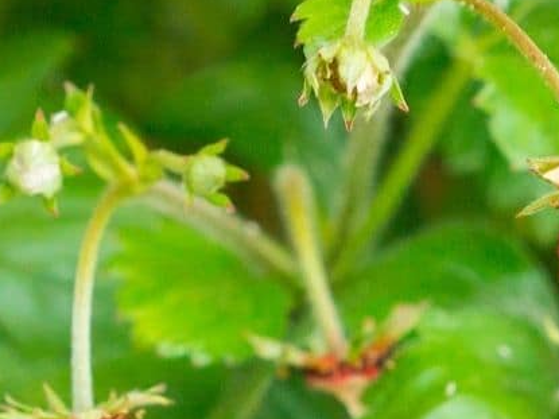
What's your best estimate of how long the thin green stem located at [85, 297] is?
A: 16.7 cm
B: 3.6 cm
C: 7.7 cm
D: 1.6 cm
D

